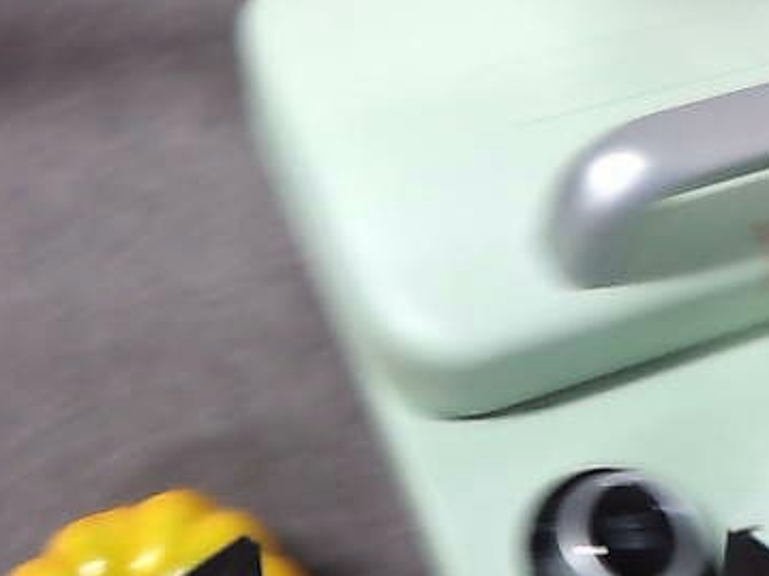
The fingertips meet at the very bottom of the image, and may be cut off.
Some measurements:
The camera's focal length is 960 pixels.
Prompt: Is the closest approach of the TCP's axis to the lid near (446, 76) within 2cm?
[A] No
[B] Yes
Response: A

